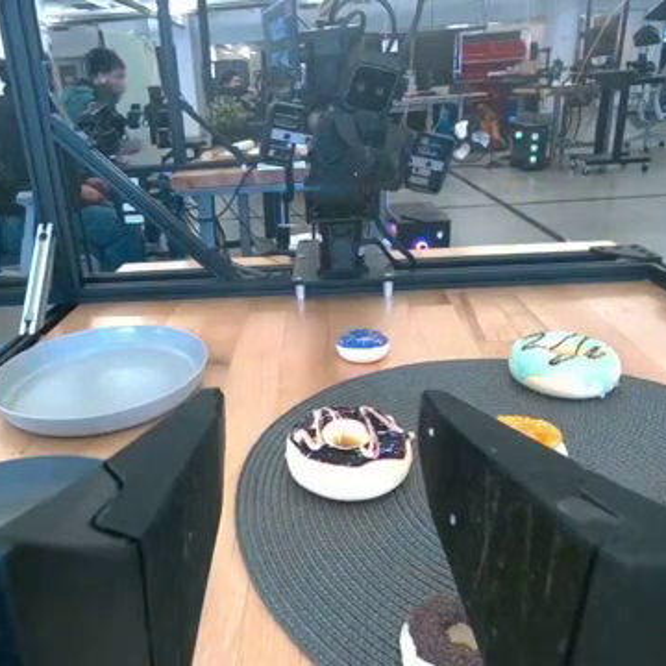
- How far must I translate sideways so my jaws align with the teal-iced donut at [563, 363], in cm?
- 22.3 centimeters right or so.
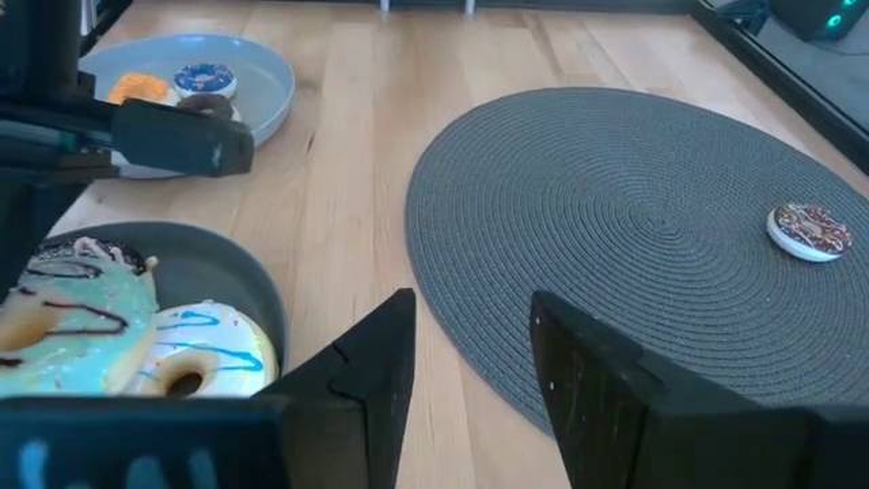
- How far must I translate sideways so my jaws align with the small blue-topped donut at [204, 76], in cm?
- 20.7 centimeters left or so.
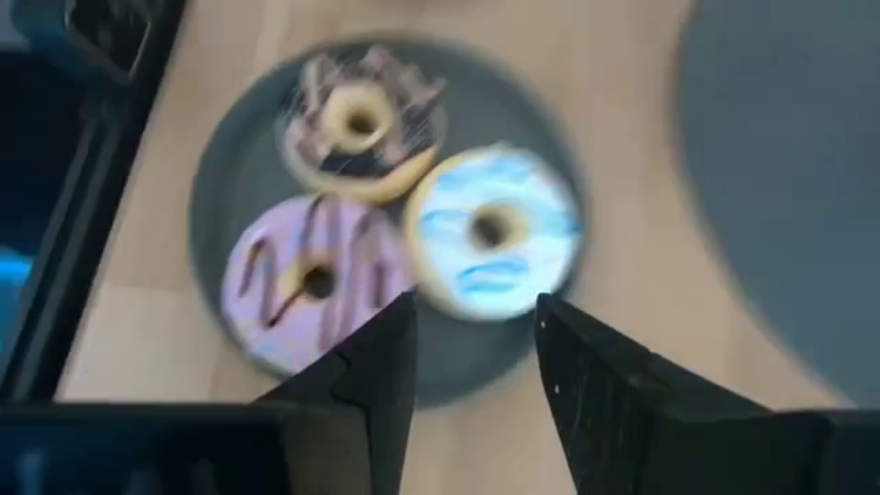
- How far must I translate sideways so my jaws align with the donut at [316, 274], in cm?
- 6.5 centimeters left or so.
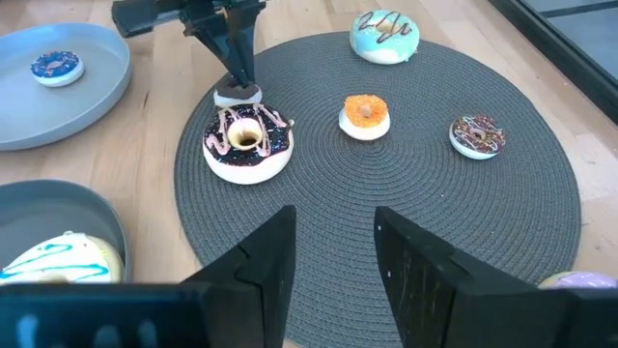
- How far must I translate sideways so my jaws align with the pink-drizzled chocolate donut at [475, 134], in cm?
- 14.6 centimeters right or so.
